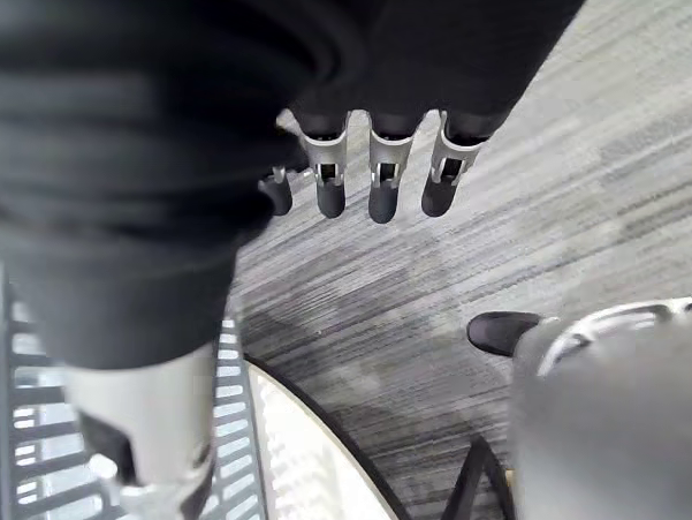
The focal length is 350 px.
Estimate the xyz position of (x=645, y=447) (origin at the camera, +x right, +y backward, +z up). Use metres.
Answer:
(0.118, -0.136, -0.074)

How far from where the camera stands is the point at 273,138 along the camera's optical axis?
0.200 ft

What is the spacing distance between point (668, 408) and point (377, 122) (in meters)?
0.160

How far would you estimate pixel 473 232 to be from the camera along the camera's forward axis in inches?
23.06

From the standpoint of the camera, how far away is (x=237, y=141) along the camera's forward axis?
5.5 centimetres

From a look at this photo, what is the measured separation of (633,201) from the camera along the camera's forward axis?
1.679ft

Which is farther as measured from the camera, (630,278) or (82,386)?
(630,278)

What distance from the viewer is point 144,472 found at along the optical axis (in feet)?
0.230

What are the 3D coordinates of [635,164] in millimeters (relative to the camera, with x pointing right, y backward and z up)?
(412, -518, 136)

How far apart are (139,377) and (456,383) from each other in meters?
0.568

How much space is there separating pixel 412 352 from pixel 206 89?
23.05 inches

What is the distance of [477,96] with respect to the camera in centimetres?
9.7

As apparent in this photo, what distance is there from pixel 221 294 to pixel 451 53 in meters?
0.070

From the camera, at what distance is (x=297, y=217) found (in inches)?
28.92

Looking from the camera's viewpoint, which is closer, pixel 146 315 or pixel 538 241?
pixel 146 315

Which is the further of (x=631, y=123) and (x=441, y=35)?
(x=631, y=123)

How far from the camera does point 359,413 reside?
60.6cm

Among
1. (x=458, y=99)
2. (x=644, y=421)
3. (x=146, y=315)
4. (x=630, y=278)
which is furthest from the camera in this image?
(x=630, y=278)

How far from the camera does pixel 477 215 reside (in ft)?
1.933

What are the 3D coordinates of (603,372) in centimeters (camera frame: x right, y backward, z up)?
(12.5, -17.0, -5.5)

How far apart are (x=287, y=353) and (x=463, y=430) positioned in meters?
0.342

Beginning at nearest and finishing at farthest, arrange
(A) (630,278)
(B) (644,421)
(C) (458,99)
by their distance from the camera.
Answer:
(C) (458,99)
(B) (644,421)
(A) (630,278)

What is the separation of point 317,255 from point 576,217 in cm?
43.4
